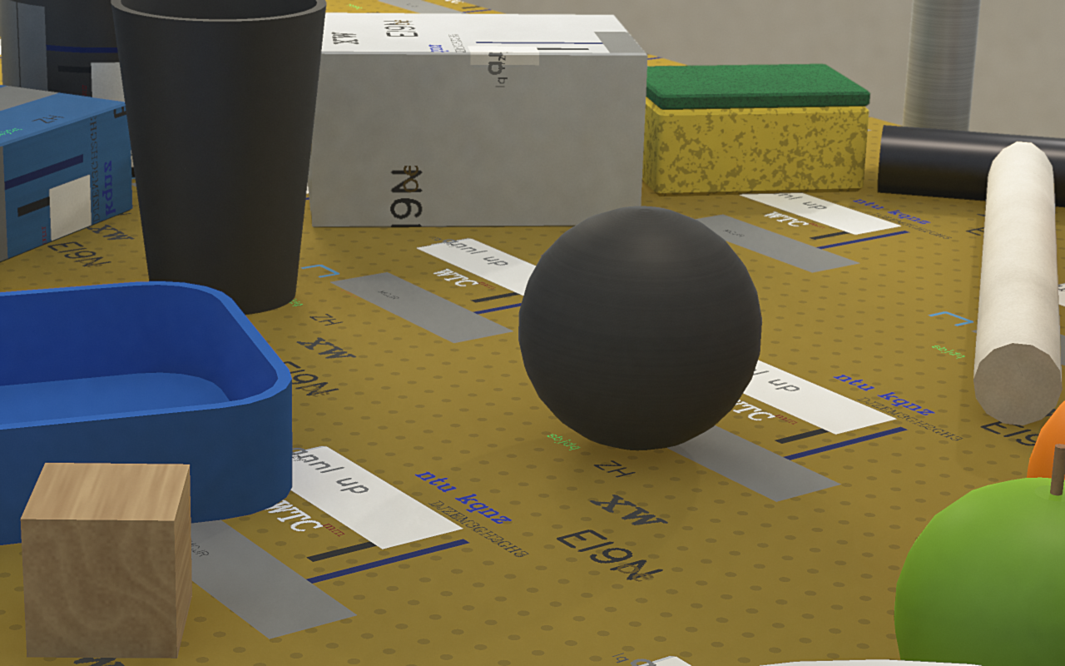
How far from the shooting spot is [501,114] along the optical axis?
82.2 cm

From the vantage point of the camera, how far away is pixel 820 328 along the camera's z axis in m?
0.732

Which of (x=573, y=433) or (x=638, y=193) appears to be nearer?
(x=573, y=433)

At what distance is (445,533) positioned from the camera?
0.565 m

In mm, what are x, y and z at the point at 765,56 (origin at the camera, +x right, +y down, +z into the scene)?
(391, -463, 3780)

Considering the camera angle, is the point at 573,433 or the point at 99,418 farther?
the point at 573,433

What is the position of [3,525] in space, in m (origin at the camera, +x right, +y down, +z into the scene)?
(-0.129, 0.047, 0.549)

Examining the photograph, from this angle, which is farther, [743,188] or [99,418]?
[743,188]

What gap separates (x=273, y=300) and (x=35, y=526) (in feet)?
0.835

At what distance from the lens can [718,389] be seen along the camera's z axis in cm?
59.7

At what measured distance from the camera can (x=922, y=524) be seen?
1.899ft

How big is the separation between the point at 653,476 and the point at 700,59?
3.264 meters

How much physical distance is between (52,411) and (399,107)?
230mm

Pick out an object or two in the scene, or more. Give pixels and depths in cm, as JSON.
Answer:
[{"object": "hammer", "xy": [1009, 250], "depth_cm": 73.5}, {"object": "block", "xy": [107, 560], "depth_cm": 48.7}]

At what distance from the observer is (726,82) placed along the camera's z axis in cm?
89.7

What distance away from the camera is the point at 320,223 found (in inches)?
32.54

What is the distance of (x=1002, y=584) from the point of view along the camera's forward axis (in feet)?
1.436

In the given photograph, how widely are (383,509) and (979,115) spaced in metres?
3.227
